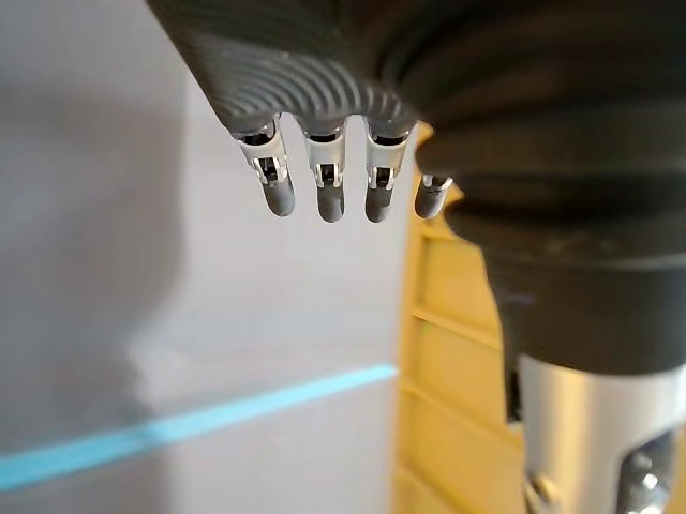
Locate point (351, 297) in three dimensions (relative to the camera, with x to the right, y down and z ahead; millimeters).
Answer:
(-4, 84, 863)

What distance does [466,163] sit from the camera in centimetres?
5.2

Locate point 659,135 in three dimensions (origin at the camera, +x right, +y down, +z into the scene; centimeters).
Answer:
(3.6, -1.5, 3.7)

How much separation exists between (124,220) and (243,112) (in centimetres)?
57.1

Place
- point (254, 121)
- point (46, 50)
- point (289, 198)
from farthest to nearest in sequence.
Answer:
point (46, 50) > point (289, 198) > point (254, 121)

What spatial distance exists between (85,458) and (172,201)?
0.50m

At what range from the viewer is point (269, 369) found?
0.77 meters

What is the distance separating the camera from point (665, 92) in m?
0.04

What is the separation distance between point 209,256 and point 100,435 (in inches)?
15.01

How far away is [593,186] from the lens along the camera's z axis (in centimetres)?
4.2

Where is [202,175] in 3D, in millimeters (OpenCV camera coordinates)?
(-278, -167, 601)

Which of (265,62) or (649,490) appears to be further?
(265,62)

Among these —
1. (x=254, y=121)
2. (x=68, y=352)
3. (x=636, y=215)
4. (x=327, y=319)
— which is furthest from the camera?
(x=327, y=319)

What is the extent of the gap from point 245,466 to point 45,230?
0.65 m

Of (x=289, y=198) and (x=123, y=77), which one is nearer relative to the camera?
(x=289, y=198)

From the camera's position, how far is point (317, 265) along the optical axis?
782 mm

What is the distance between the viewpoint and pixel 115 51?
0.50 m

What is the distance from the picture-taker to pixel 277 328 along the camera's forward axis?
75.6 cm

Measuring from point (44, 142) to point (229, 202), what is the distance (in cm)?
27.4

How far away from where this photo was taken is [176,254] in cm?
60.7

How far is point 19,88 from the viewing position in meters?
0.45
